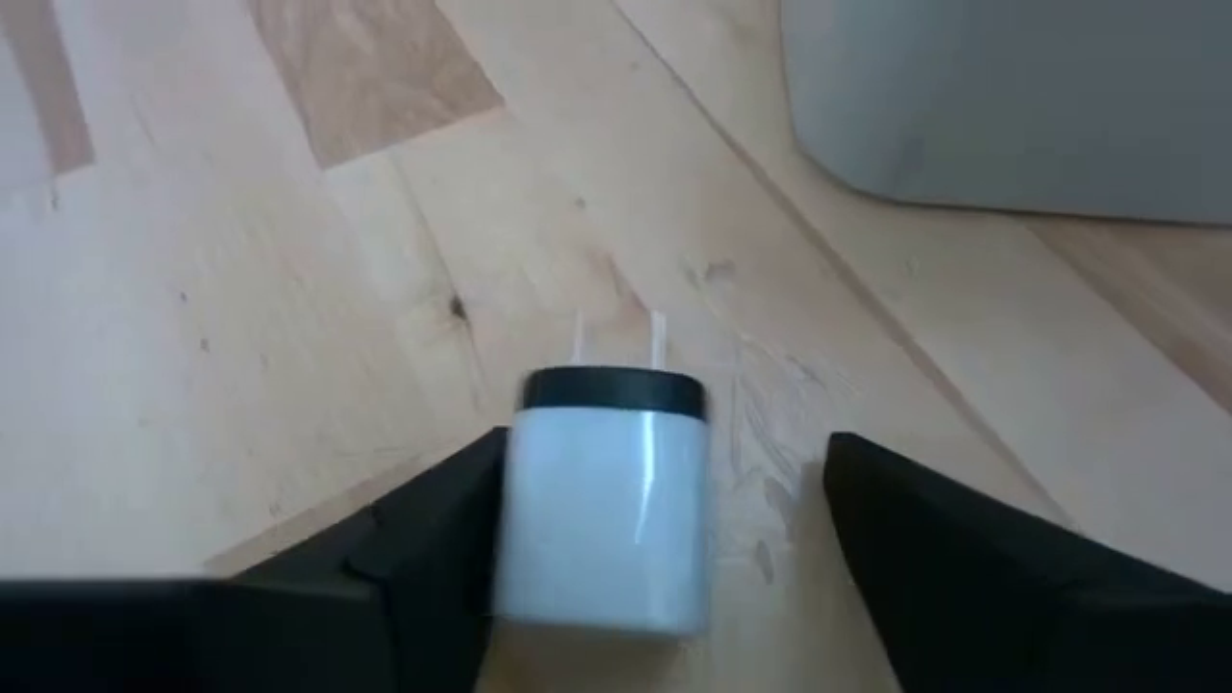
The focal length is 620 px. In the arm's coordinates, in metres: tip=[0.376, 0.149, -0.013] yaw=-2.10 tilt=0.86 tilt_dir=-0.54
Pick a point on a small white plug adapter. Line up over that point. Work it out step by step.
Small white plug adapter: pixel (601, 489)
Spot straight below the gripper: (676, 454)
Error right in the image ≈ -0.013 m
Error up in the image ≈ -0.014 m
Image right, in the arm's axes = (cos(yaw), sin(yaw)) = (cos(-2.10), sin(-2.10)) = (-0.505, -0.863)
Image up, in the arm's axes = (-sin(yaw), cos(yaw)) = (0.863, -0.505)
Move = error right · image right + error up · image up = -0.013 · (-0.505, -0.863) + (-0.014) · (0.863, -0.505) = (-0.006, 0.018) m
Goal = tip + move = (0.376, 0.149) + (-0.006, 0.018) = (0.370, 0.167) m
Length of the move = √((-0.006)² + 0.018²) = 0.019 m
Lined up before moving (within 0.02 m)? 0.019 < 0.02, so yes
